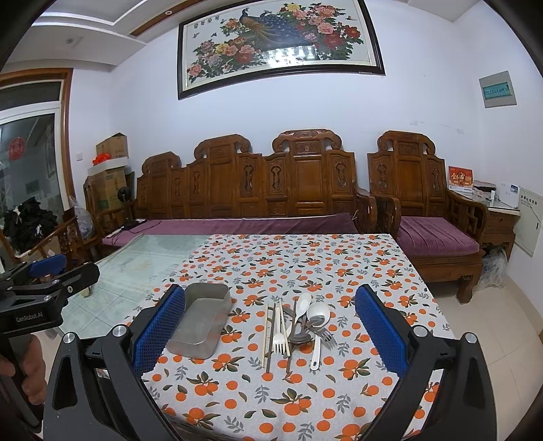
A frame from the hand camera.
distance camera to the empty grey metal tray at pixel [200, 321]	0.46m
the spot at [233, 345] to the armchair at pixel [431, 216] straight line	1.60m
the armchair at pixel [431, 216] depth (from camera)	1.24m
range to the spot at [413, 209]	1.30m
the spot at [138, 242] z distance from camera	1.00m
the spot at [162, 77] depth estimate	1.49m
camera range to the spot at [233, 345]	0.39m
